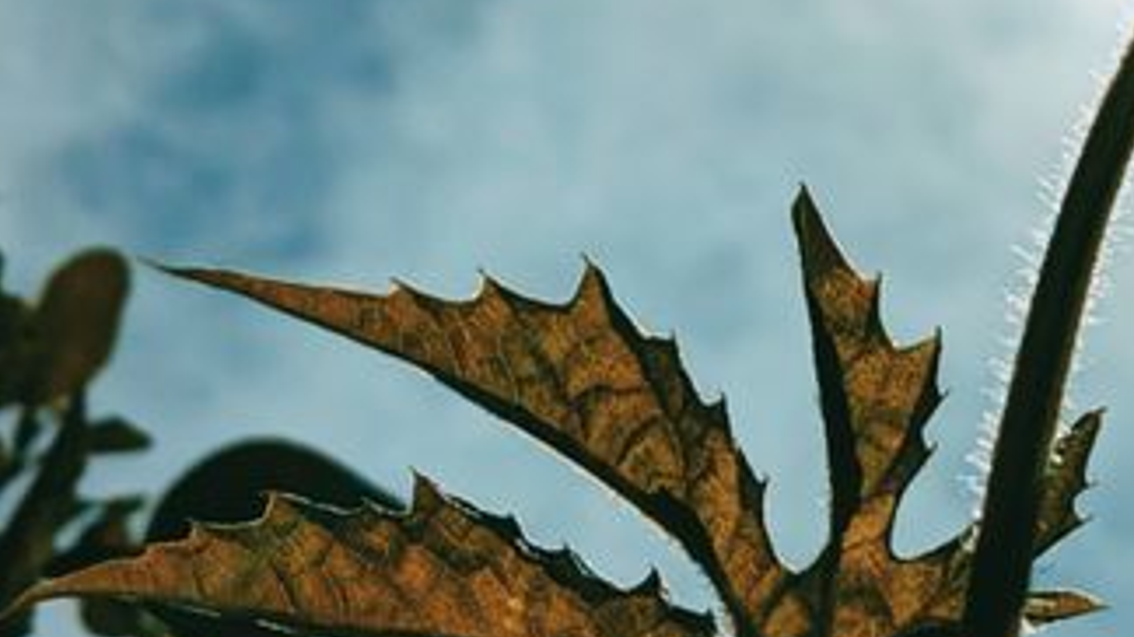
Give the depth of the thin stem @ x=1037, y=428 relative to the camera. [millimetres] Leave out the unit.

207

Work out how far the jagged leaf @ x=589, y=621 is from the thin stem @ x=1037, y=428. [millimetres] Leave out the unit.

60

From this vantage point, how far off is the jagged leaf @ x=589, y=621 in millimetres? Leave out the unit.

255

